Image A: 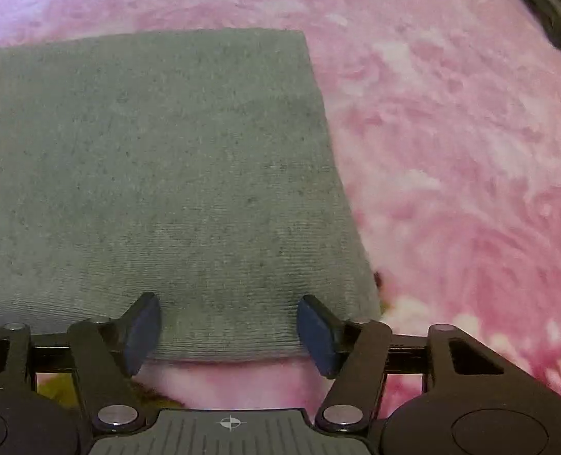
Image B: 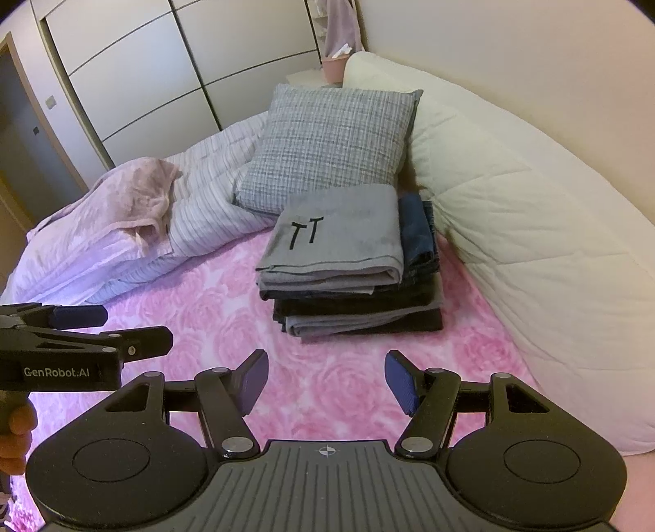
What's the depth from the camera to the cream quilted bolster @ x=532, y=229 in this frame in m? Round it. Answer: 0.38 m
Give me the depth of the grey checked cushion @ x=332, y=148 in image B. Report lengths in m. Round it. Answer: 0.65 m
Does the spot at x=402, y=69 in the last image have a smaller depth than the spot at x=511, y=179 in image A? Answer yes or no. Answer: no
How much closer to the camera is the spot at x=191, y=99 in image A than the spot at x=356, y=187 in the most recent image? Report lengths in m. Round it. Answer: 0.40 m
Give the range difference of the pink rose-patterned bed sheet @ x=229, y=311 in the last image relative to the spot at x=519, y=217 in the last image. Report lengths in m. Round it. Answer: 0.24 m
